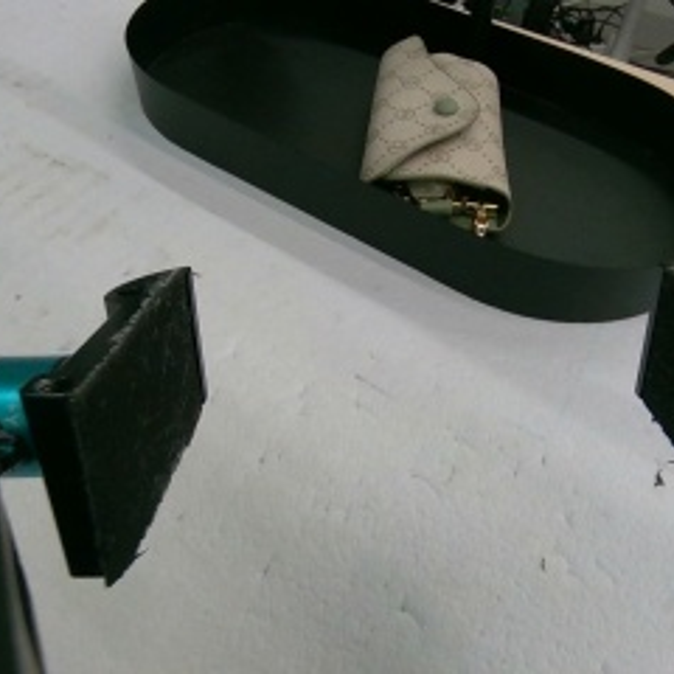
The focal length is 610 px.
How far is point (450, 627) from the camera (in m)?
0.157
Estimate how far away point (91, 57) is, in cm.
32.8
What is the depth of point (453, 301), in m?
0.234
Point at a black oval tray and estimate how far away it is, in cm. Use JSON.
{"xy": [256, 71], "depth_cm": 33.2}
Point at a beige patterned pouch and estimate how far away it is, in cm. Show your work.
Pixel: (433, 141)
Endpoints: (375, 106), (504, 159)
Size in the image = √((504 − 375)² + (159 − 106)²) = 139 px
Real size ≈ 6.1 cm
Depth = focal length × real size ÷ size in the image = 610 × 6.1 ÷ 139 = 26.8 cm
